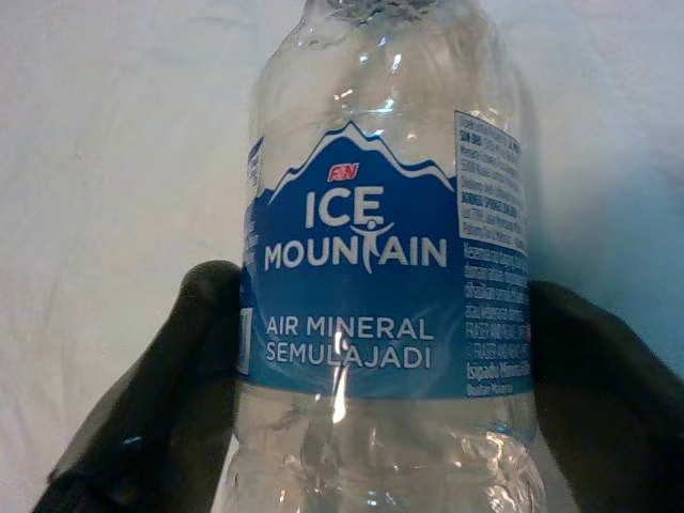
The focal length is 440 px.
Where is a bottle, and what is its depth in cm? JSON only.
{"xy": [386, 400], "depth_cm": 6.8}
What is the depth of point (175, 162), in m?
0.172
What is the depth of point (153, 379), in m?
0.064
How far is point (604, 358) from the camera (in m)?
0.068
